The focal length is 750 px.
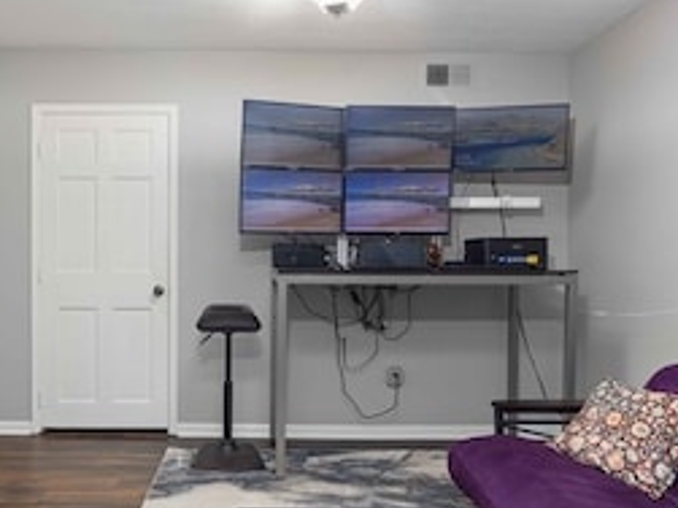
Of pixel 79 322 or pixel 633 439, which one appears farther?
pixel 79 322

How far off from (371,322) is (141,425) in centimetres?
160

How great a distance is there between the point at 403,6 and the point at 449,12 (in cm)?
28

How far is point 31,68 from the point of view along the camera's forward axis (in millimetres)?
4588

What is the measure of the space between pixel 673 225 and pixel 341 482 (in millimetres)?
2032

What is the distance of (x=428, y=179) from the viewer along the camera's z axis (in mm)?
4554

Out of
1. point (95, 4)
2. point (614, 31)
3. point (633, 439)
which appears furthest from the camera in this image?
point (614, 31)

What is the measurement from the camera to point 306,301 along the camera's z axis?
15.7 ft

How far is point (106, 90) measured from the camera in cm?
463

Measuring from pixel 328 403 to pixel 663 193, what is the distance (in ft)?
7.42

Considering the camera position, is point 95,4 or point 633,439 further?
point 95,4

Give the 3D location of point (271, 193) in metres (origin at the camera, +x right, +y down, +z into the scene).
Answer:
(-0.42, -0.36, 4.43)

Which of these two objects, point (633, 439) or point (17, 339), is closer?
point (633, 439)

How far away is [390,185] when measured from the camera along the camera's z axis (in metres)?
4.52

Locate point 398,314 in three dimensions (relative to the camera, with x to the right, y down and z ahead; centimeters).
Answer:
(35, 38, 483)

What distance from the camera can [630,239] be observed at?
4208 mm

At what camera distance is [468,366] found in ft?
16.0

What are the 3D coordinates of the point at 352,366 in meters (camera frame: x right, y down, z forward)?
(0.06, 0.71, 4.81)

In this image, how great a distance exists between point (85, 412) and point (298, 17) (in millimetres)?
2745

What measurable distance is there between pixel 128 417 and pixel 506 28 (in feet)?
10.8

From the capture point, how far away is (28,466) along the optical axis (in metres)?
3.91

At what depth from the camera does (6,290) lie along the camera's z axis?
457 centimetres

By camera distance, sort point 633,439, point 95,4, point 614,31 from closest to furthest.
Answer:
point 633,439 < point 95,4 < point 614,31
